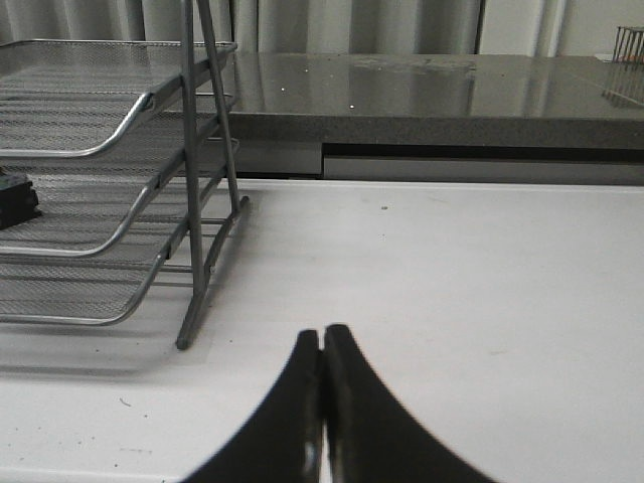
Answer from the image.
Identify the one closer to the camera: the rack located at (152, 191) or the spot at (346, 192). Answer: The rack located at (152, 191).
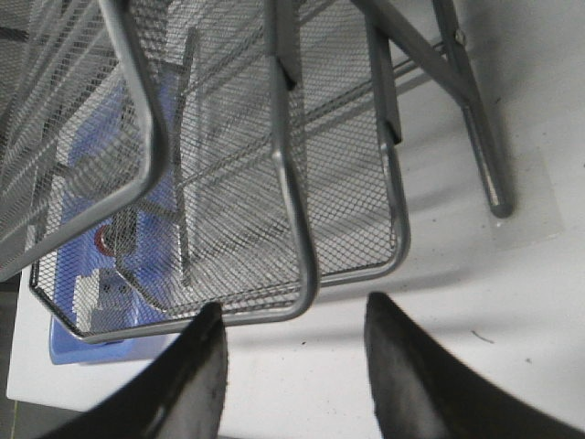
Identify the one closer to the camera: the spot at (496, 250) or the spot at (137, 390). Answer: The spot at (137, 390).
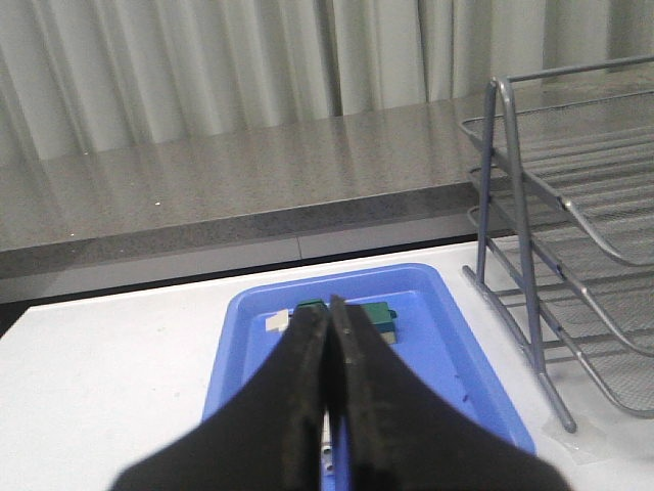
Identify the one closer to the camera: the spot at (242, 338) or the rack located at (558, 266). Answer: The rack located at (558, 266).
